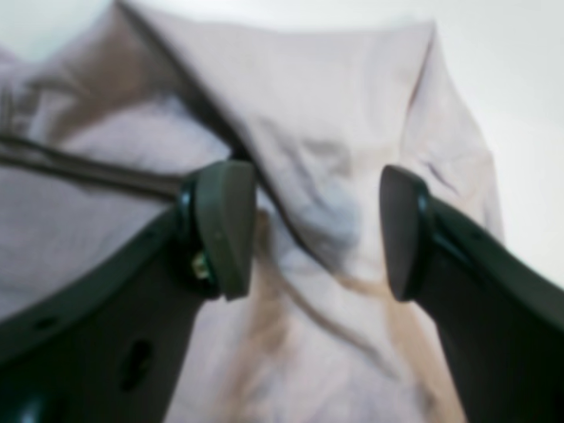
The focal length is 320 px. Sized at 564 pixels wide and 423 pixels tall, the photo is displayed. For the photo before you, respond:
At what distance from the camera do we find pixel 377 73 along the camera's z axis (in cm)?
14.8

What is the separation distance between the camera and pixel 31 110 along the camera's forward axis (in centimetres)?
13.3

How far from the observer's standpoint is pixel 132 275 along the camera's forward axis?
0.069m

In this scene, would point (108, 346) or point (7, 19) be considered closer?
point (108, 346)

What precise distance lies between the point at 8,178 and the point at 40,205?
0.017m

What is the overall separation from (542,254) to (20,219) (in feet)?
0.796

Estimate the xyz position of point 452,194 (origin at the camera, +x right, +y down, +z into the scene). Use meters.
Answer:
(0.075, -0.007, 0.134)

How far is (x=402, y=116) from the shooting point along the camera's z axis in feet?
0.453

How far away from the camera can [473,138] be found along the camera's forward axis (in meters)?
0.144

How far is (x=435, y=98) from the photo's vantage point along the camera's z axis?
0.146 meters

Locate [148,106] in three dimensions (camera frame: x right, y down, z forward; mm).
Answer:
(-51, -41, 131)

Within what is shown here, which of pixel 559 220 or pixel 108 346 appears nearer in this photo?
pixel 108 346

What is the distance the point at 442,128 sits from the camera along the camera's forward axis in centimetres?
14.0

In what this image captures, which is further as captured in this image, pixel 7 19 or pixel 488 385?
pixel 7 19

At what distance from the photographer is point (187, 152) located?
132 mm

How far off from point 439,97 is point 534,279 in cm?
11.6

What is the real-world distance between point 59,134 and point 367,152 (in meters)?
0.123

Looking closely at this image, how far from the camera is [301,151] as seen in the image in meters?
0.126

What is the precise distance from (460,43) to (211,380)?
0.652 feet

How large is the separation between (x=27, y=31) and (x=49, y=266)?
9.5 cm

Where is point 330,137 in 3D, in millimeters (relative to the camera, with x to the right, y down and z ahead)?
(20, -29, 127)
